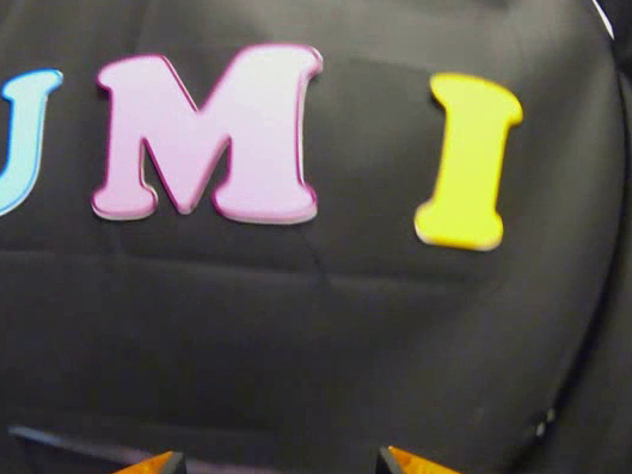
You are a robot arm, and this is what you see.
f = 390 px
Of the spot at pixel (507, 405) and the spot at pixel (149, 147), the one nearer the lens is the spot at pixel (149, 147).
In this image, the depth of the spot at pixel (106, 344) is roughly 0.575 m.
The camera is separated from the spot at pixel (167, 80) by 0.546 m.
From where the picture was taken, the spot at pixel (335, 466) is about 0.626 m away.
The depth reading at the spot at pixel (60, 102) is 0.532 m.
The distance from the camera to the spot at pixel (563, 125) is 0.603 m.
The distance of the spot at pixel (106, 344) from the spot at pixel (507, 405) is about 0.767 m.
